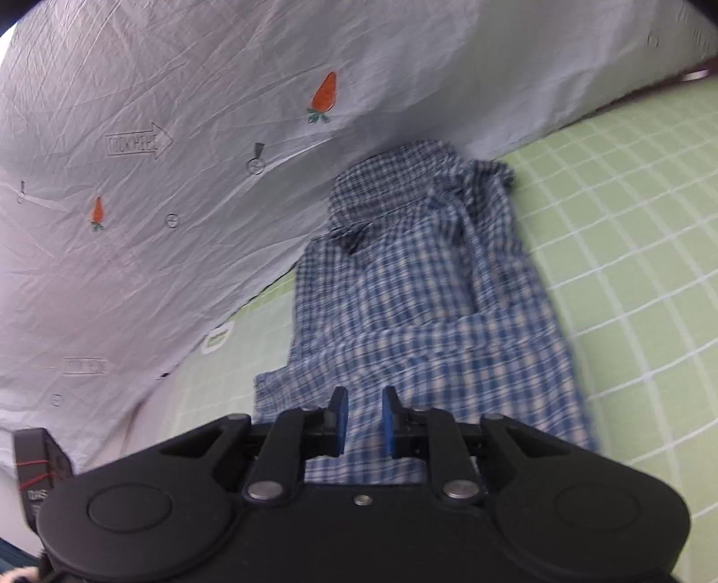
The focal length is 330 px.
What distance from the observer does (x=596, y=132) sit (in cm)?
31.6

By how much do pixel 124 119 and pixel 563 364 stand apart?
22.90 inches

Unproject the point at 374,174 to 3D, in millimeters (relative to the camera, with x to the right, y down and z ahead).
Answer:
(13, -180, 416)

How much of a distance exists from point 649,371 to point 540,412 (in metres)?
0.087

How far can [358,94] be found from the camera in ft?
1.112

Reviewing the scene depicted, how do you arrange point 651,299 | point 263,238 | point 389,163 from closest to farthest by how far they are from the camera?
point 651,299
point 389,163
point 263,238

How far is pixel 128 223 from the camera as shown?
1.427 ft

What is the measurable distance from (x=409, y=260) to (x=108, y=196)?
493 mm

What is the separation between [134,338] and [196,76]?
0.481 meters

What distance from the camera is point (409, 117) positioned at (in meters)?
0.359

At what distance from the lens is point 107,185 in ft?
1.279

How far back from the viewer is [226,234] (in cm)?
47.0

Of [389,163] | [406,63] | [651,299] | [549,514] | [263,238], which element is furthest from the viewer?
[263,238]

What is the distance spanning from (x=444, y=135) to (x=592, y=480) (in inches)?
16.51

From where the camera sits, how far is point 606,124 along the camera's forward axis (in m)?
0.311

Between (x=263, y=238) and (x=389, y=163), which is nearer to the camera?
(x=389, y=163)

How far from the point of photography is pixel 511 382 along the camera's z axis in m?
0.201

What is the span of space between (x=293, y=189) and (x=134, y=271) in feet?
1.066

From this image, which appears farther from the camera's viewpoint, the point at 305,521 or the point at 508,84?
the point at 508,84

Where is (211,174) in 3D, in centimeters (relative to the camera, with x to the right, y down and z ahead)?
(-21.6, -19.2, 40.7)

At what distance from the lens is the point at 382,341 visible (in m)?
0.261

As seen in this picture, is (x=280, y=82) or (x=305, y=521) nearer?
(x=305, y=521)

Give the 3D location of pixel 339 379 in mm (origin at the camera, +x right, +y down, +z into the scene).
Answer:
(-22, 59, 284)
